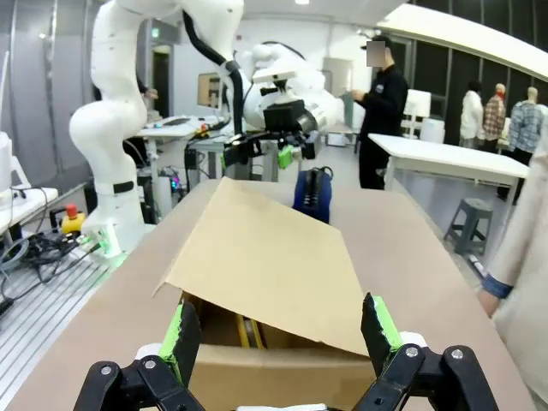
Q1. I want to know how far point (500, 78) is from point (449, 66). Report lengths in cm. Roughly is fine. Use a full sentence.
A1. Point (500, 78) and point (449, 66) are 137 centimeters apart.

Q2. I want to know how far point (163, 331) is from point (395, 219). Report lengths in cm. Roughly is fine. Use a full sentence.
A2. Point (163, 331) and point (395, 219) are 57 centimeters apart.

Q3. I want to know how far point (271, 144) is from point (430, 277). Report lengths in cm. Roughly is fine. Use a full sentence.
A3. Point (271, 144) and point (430, 277) are 35 centimeters apart.

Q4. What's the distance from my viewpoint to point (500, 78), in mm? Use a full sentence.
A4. Point (500, 78) appears at a camera distance of 5192 millimeters.

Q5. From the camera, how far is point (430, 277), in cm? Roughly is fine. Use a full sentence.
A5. Point (430, 277) is at a depth of 48 centimeters.

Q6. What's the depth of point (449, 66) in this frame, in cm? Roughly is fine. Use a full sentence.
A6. The estimated depth of point (449, 66) from the camera is 534 centimeters.

